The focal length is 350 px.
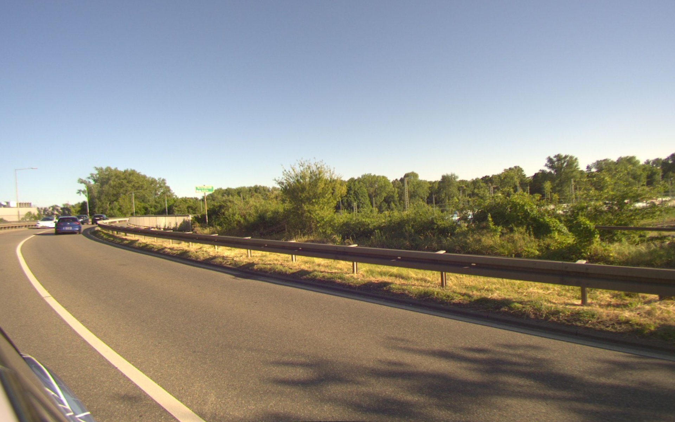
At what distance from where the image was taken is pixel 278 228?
47.4 ft

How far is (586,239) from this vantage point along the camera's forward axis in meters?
7.70

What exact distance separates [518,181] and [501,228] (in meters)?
1.83

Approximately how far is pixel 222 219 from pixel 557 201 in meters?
13.8

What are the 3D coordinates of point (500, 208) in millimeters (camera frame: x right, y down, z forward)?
(4788, -37, 9977)

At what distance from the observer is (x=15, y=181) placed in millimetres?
51636

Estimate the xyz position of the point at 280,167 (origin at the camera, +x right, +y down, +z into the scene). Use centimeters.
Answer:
(-206, -164, 1402)

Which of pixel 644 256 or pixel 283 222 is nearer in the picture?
pixel 644 256

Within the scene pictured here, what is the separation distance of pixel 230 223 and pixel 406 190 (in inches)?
2534

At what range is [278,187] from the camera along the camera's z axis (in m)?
14.9

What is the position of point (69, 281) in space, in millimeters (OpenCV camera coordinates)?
(-5980, 1592, 7976)

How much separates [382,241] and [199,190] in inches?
462

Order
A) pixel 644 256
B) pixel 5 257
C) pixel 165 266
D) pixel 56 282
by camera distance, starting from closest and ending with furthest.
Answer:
pixel 644 256 < pixel 56 282 < pixel 165 266 < pixel 5 257

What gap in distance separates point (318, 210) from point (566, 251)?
8012 millimetres

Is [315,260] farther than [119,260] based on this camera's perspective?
No

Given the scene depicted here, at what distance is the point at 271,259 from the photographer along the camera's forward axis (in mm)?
9710

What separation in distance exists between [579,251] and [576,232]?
1486 mm

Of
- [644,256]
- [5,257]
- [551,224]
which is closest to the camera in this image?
[644,256]

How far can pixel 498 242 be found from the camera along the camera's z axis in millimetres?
8843

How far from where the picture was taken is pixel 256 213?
17584mm

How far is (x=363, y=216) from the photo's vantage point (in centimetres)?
1269

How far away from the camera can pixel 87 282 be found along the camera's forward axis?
313 inches

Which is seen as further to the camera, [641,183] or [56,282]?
[641,183]
